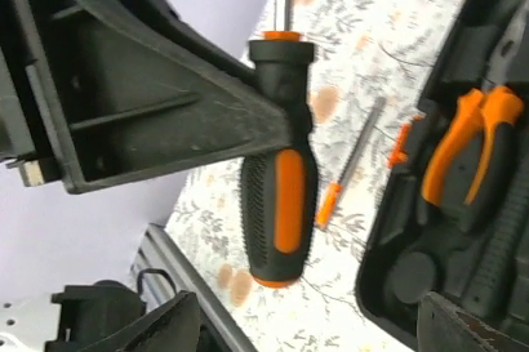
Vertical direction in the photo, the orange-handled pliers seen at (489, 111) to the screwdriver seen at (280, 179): down.
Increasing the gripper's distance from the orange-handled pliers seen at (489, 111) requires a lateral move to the left.
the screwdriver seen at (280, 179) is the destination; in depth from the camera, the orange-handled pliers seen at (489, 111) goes closer
